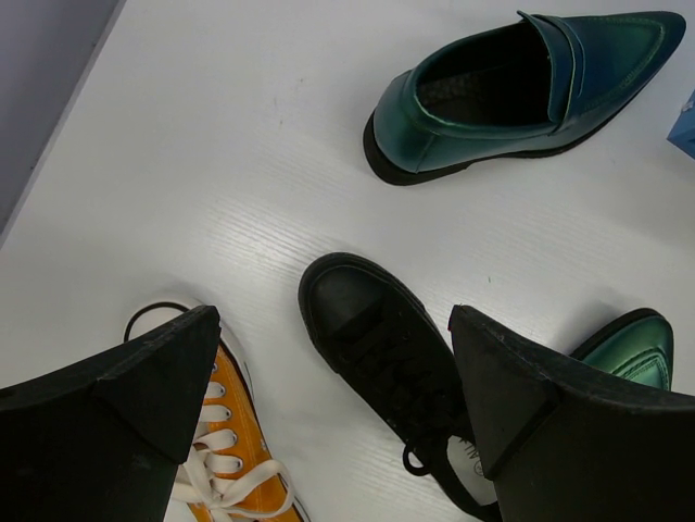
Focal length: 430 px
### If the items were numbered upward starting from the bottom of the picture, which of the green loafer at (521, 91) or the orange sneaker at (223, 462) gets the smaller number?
the orange sneaker

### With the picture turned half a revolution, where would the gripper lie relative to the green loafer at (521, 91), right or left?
right

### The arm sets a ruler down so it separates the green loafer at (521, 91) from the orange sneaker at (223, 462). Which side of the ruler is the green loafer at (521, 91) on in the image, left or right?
right

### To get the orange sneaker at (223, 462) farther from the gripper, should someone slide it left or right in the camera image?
left

